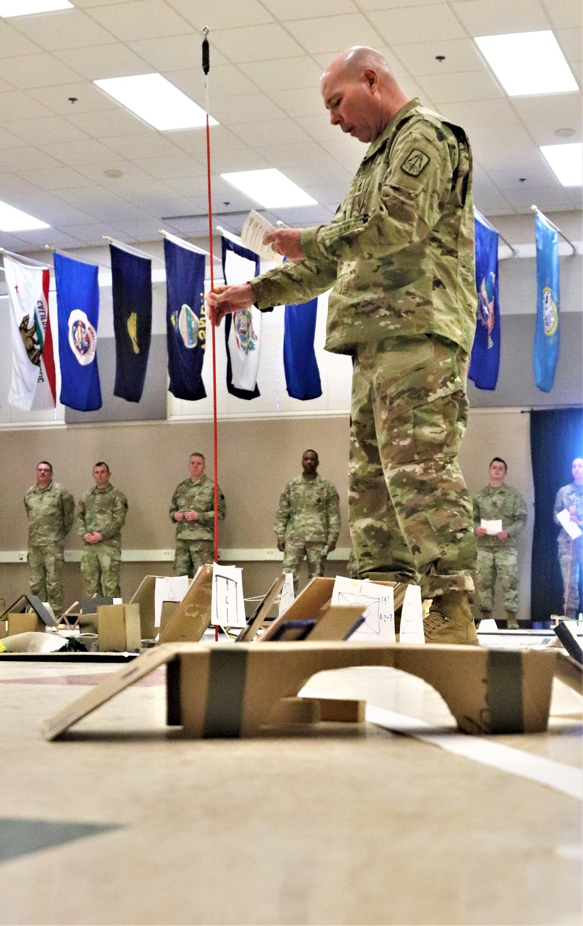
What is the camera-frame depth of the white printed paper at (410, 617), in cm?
244.1
